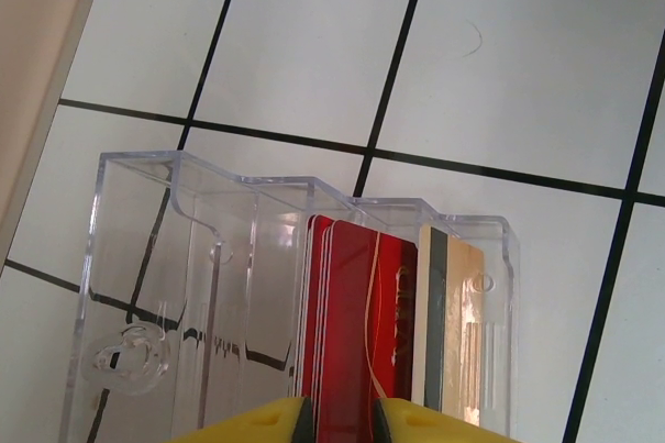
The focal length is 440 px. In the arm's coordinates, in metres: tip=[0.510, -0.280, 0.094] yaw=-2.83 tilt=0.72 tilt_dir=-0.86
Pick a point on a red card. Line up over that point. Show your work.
Red card: at (355, 312)
Going straight down, the gripper lands at: (363, 408)
Gap right in the picture ≈ -0.001 m
Gap up in the picture ≈ 0.023 m
Picture right, in the arm's axes = (cos(yaw), sin(yaw)) = (cos(-2.83), sin(-2.83)) = (-0.952, -0.307)
Picture up, in the arm's axes = (-sin(yaw), cos(yaw)) = (0.307, -0.952)
Move = gap right · picture right + gap up · picture up = -0.001 · (-0.952, -0.307) + 0.023 · (0.307, -0.952) = (0.008, -0.022) m
New position = tip + move = (0.510, -0.280) + (0.008, -0.022) = (0.518, -0.302) m
Length of the move = √(0.008² + (-0.022)²) = 0.023 m
Lined up to begin with (within 0.02 m)? 0.023 ≥ 0.02, so no
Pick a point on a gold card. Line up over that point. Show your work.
Gold card: at (465, 324)
Going straight down, the gripper lands at: (363, 408)
Gap right in the picture ≈ 0.024 m
Gap up in the picture ≈ 0.022 m
Picture right, in the arm's axes = (cos(yaw), sin(yaw)) = (cos(-2.83), sin(-2.83)) = (-0.952, -0.307)
Picture up, in the arm's axes = (-sin(yaw), cos(yaw)) = (0.307, -0.952)
Move = gap right · picture right + gap up · picture up = 0.024 · (-0.952, -0.307) + 0.022 · (0.307, -0.952) = (-0.016, -0.028) m
New position = tip + move = (0.510, -0.280) + (-0.016, -0.028) = (0.494, -0.308) m
Length of the move = √((-0.016)² + (-0.028)²) = 0.032 m
Lined up to begin with (within 0.02 m)? 0.032 ≥ 0.02, so no
